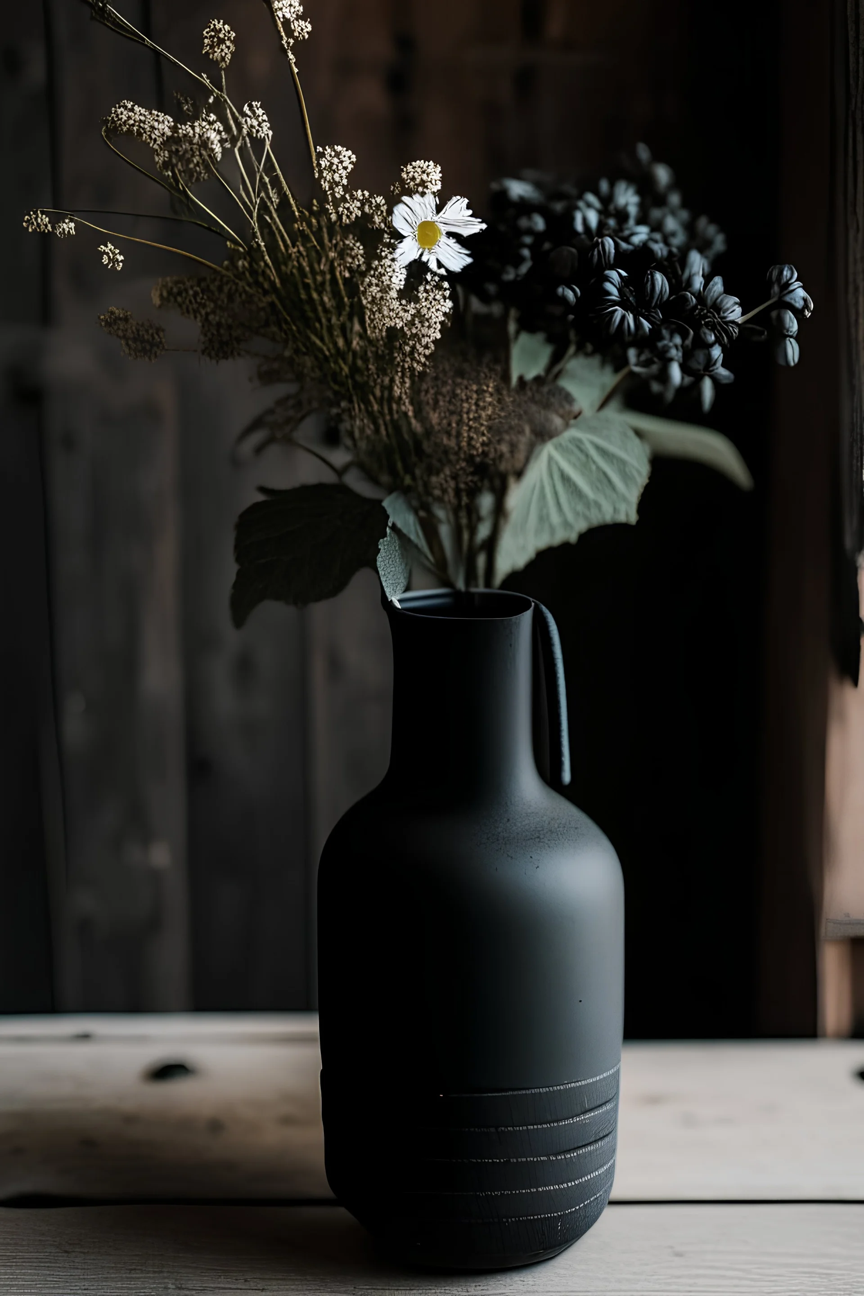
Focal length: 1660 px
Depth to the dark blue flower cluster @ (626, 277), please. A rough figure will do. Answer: Approximately 67 centimetres.
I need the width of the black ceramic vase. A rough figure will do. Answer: Looks like 12 centimetres.
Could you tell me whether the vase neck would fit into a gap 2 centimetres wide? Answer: no
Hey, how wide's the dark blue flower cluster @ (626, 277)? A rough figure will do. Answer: Close to 8 centimetres.
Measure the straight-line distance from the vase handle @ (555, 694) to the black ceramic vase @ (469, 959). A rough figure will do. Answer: Best guess: 13 centimetres.
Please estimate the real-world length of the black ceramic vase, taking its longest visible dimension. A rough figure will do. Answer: 27 centimetres end to end.
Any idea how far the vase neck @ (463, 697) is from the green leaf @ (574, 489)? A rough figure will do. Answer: About 12 centimetres.
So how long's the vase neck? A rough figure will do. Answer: It's about 8 centimetres long.
